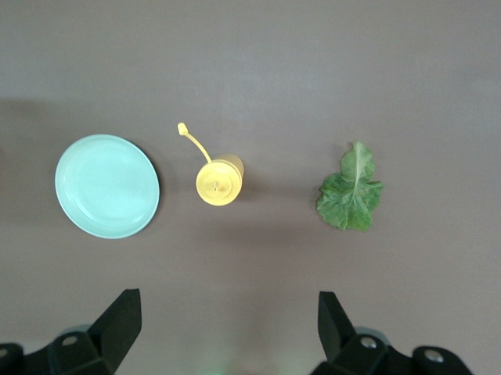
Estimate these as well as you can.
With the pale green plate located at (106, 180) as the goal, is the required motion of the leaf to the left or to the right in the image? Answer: left
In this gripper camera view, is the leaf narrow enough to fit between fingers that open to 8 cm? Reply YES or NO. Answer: NO
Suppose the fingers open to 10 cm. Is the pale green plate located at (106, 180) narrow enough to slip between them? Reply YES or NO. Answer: NO
